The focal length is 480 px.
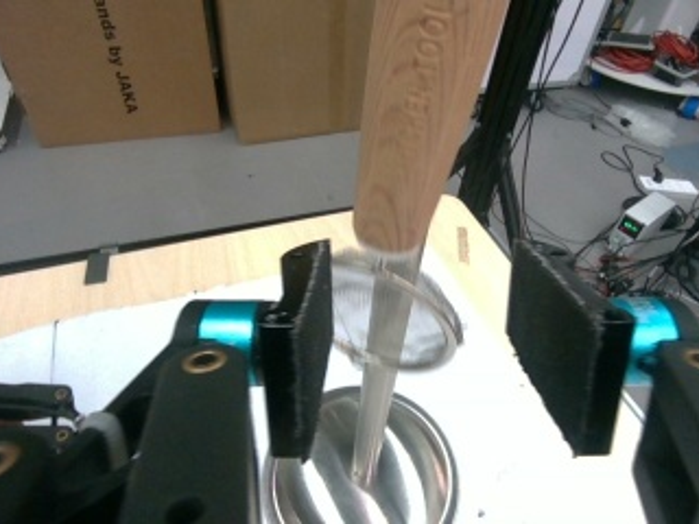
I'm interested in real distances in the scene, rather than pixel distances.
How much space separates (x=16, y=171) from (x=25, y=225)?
296 mm

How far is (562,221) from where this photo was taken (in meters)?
1.645

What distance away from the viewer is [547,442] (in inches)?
15.12

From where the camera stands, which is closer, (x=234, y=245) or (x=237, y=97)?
(x=234, y=245)

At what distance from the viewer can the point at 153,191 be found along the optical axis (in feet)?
5.241

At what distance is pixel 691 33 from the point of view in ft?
7.810

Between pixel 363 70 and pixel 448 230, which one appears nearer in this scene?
pixel 448 230

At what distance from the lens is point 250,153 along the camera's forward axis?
177.6cm

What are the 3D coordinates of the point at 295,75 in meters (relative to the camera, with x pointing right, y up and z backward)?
(-0.186, 0.659, -1.682)

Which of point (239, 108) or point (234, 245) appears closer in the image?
point (234, 245)

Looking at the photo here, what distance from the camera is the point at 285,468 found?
35.7 cm

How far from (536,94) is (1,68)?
2293mm

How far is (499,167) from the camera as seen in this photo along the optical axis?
1.319 meters

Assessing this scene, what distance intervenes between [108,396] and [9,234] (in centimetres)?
131.4

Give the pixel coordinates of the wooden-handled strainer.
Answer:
(424, 121)

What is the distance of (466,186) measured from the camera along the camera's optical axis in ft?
4.631

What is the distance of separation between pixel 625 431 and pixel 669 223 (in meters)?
1.437

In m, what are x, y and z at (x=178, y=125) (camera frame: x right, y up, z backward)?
(-0.631, 0.505, -1.783)
